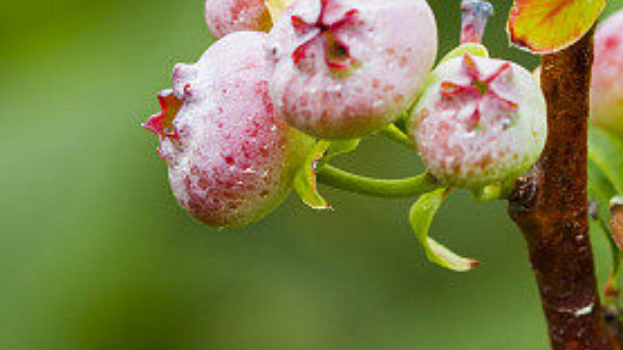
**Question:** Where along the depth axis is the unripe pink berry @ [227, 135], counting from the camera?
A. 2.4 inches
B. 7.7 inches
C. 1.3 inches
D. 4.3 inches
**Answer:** B

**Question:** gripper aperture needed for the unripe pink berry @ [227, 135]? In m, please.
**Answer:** 0.012 meters.

